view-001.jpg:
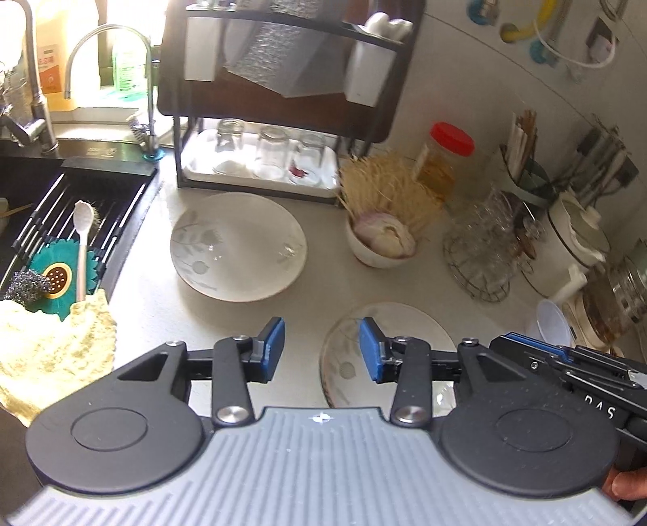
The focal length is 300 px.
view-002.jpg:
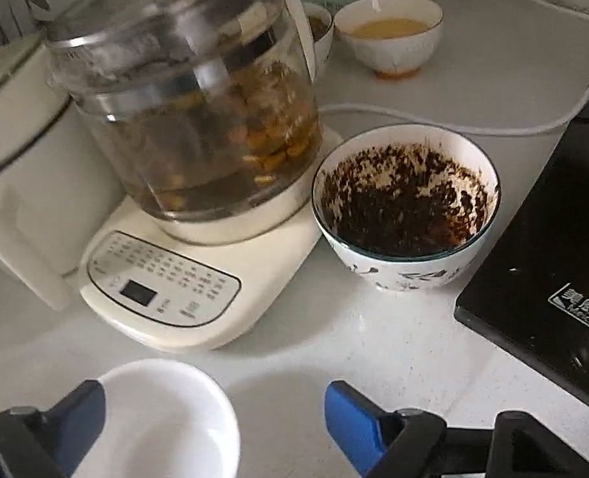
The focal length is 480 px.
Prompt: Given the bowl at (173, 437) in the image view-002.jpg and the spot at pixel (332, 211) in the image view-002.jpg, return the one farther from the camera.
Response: The spot at pixel (332, 211) in the image view-002.jpg

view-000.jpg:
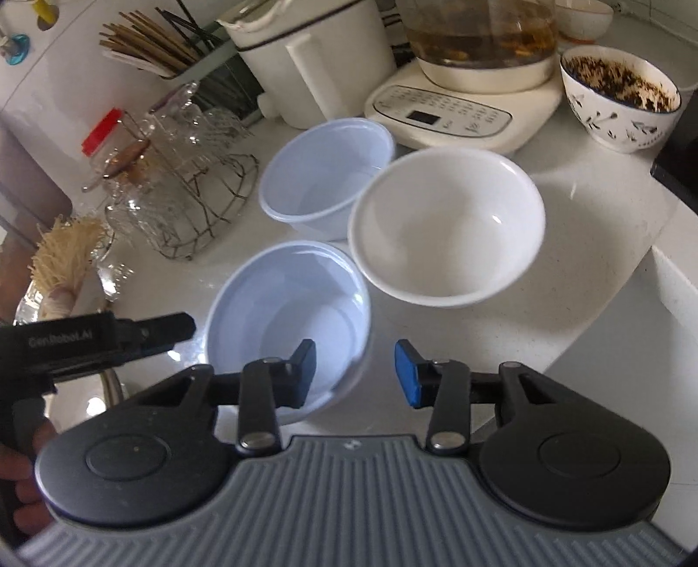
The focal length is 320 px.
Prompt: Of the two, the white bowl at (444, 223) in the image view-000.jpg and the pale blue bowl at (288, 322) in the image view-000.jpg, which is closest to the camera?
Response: The pale blue bowl

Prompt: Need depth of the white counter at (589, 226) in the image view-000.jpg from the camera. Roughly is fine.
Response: About 7 inches

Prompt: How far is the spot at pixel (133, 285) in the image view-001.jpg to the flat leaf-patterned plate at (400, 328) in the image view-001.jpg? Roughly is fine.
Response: About 14 inches

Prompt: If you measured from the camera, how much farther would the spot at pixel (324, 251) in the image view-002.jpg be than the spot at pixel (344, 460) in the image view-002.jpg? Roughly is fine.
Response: About 4 inches

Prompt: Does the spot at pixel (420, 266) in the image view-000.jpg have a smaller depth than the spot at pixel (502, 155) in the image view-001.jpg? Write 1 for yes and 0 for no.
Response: 1

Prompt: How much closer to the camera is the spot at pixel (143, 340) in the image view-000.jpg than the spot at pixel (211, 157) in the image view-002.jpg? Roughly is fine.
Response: 5 inches

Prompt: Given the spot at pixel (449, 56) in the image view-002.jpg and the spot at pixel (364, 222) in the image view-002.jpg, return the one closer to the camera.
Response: The spot at pixel (364, 222) in the image view-002.jpg

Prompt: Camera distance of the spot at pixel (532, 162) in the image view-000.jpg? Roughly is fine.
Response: About 9 inches

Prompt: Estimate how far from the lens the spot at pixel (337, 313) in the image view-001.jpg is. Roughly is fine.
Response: About 16 inches

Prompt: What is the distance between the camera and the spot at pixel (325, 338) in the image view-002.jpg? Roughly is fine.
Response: About 12 inches

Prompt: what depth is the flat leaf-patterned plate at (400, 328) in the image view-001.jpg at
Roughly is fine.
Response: About 15 inches

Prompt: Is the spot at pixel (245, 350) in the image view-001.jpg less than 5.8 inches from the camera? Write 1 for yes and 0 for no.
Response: 1

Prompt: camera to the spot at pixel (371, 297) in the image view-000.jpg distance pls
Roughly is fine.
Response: About 9 inches

